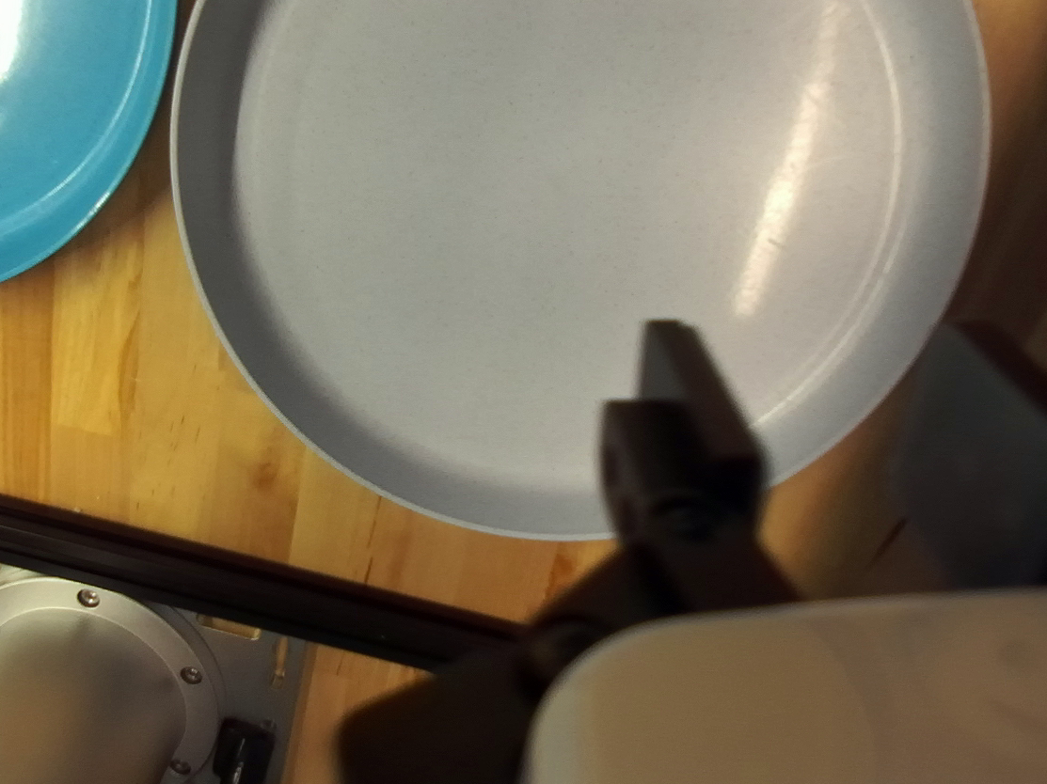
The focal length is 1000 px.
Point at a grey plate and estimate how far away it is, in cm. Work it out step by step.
Pixel: (561, 123)
Opposite edges: (181, 222), (975, 222)
Span in the image = 975 - 181 = 794 px
Physical span ≈ 24.9 cm
Depth = focal length * physical span / span in the image = 1000 * 24.9 / 794 = 31.4 cm
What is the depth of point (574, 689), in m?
0.076
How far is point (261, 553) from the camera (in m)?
0.418
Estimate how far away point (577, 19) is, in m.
0.309
